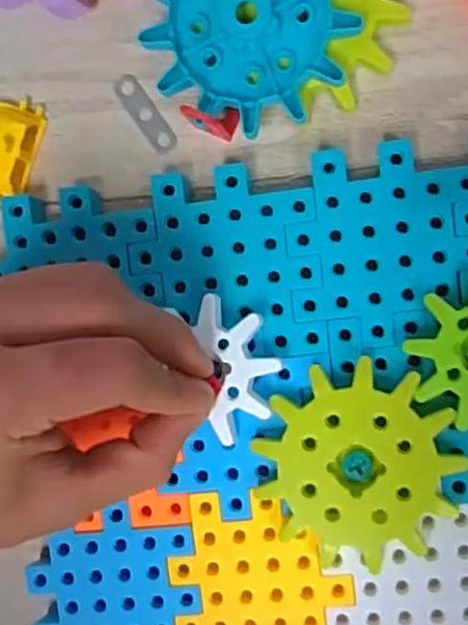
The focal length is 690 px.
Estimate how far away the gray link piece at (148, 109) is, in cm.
26.4
